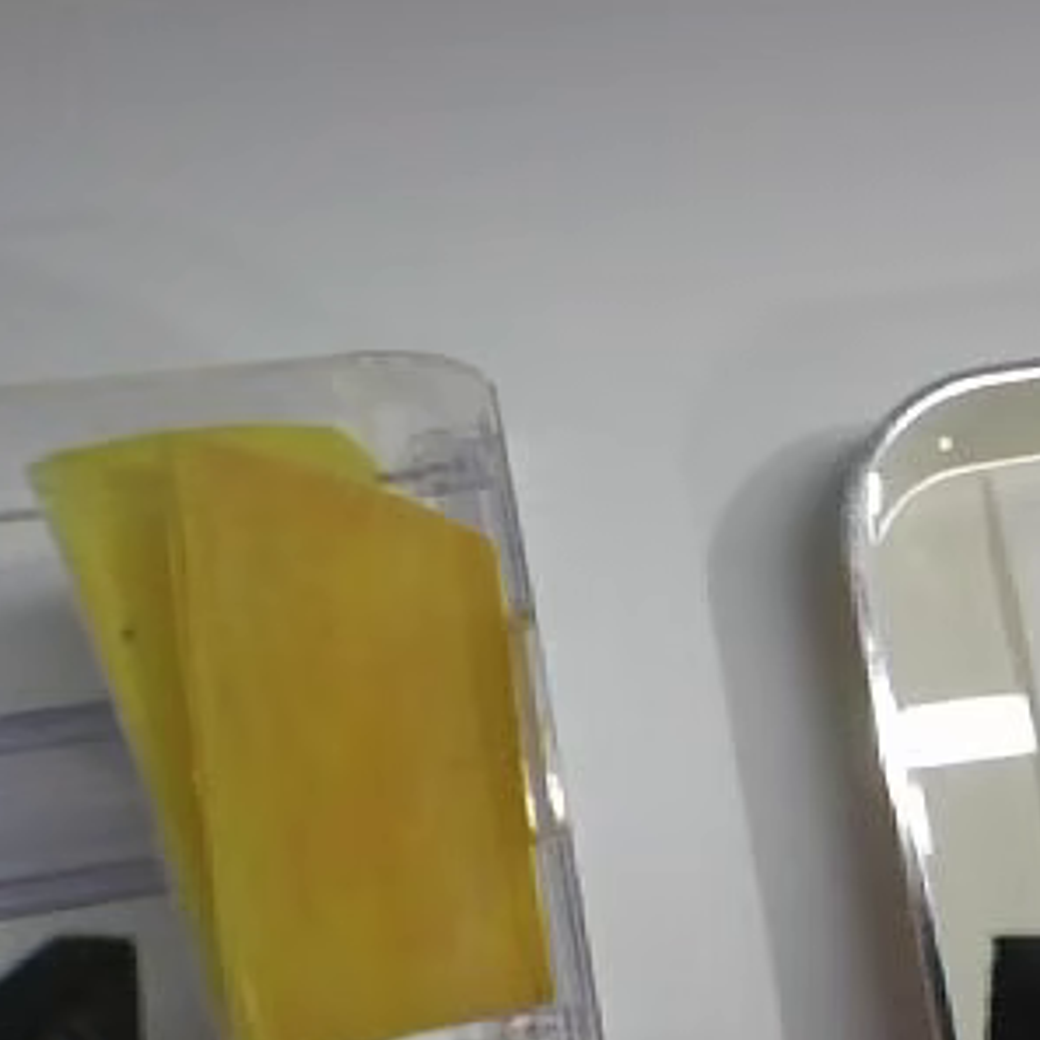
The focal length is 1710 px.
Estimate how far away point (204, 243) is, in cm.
31.9
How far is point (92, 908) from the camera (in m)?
0.298
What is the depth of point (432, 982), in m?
0.247
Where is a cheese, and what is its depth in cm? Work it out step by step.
Position in the image: (351, 765)
Endpoints: (234, 425), (441, 1027)
Apparent size = √((441 - 234)² + (1027 - 425)²) = 637 px
True size ≈ 9.1 cm
Distance from the camera = focal length × true size / apparent size = 1710 × 9.1 / 637 = 24.4 cm
